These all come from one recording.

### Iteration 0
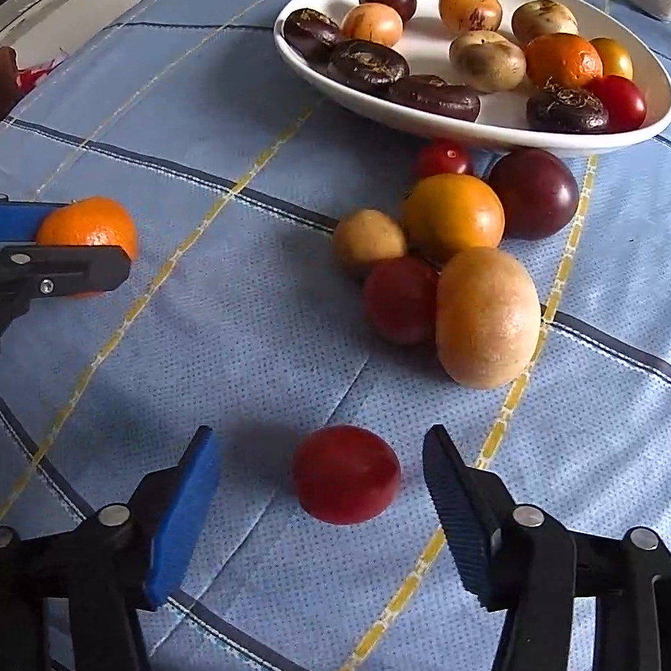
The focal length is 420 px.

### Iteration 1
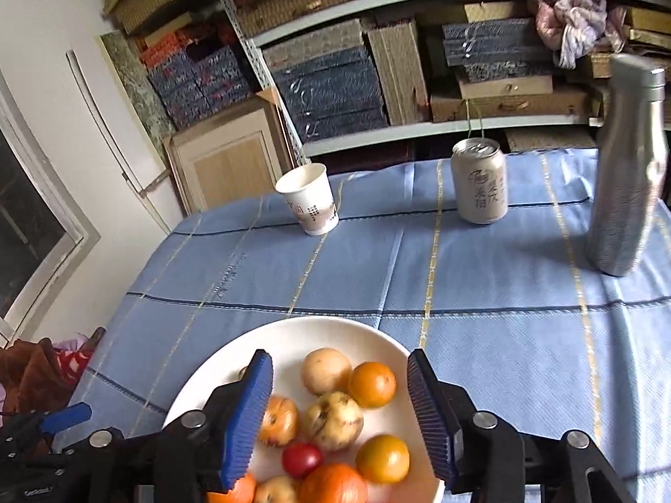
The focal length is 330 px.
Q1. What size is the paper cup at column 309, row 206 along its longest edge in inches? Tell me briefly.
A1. Around 4.1 inches long.

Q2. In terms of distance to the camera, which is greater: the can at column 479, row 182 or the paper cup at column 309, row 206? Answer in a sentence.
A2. The paper cup is more distant.

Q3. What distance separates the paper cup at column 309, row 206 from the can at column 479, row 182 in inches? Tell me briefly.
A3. Roughly 8.5 inches.

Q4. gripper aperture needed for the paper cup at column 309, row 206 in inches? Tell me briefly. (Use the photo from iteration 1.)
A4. 2.4 inches, roughly.

